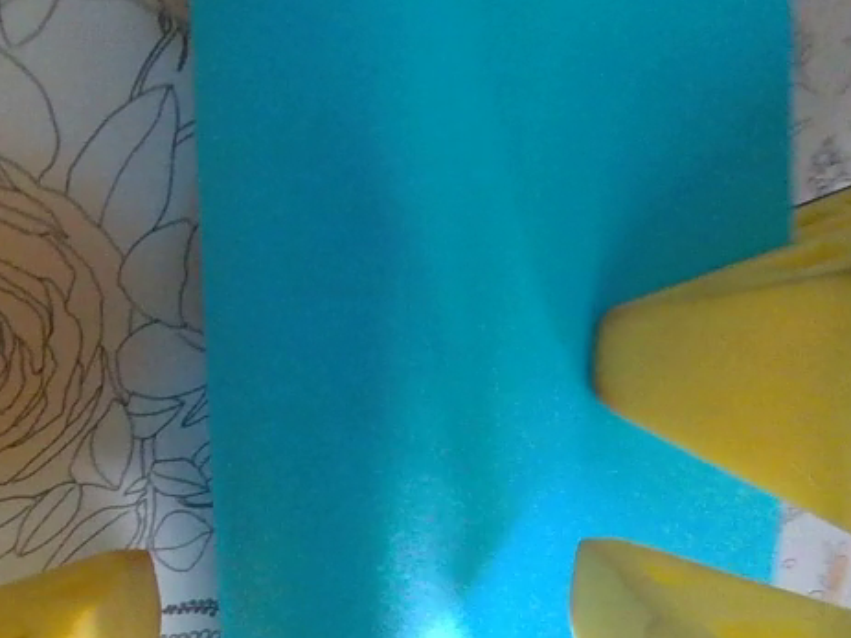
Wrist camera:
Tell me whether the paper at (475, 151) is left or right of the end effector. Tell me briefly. Right, I think.
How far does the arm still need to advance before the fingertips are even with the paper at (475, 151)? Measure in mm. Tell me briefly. Still 30mm.
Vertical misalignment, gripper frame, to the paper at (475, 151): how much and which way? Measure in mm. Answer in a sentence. You need 49mm up.
